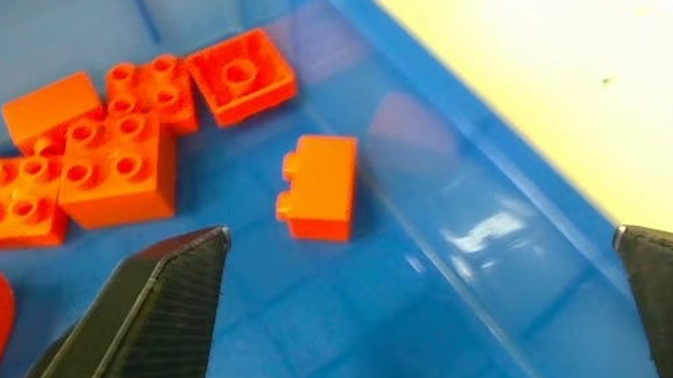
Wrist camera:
**In the picture, would the orange plate brick at (315, 209) be moved right or left to get to the blue bin at (476, 302)?**
Right.

**Is the orange plate brick at (315, 209) narrow enough to fit between fingers with a 30 mm opening? True or false?**
True.

**To head to the orange plate brick at (315, 209), should the blue bin at (476, 302) move down or up in the image?**
Up.

